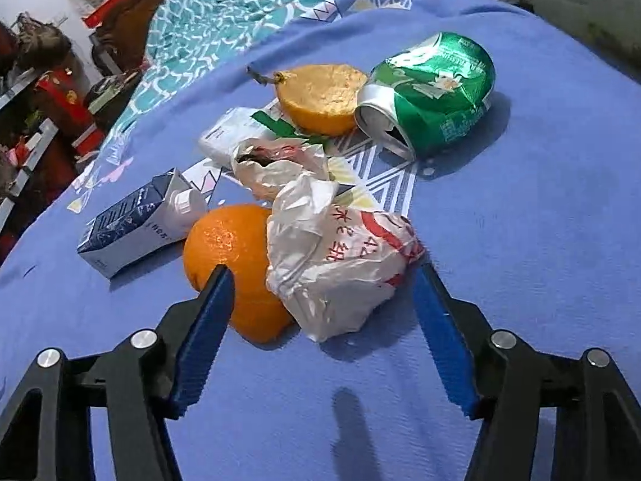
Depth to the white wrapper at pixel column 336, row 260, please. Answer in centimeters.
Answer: Approximately 13.8cm.
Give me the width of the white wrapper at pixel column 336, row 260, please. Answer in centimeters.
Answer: Approximately 6.4cm.
